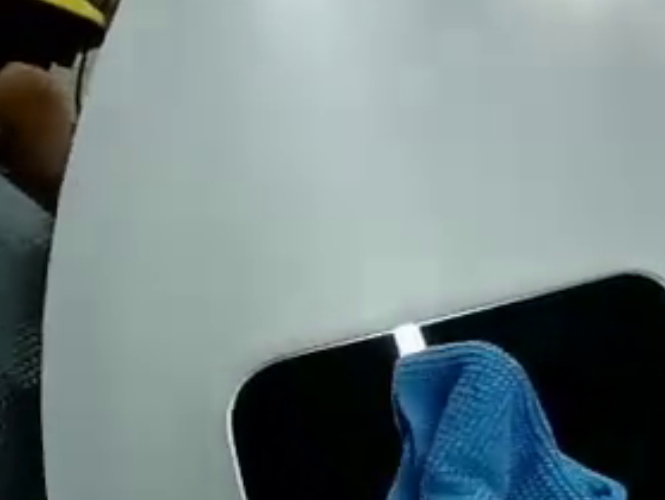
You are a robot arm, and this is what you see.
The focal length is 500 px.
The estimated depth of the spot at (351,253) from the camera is 0.176 m.
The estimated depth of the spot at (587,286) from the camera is 0.157 m.
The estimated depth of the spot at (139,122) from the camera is 0.231 m.
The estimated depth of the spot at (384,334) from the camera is 0.153 m.
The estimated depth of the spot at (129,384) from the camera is 0.154 m.
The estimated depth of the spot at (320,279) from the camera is 0.171 m.
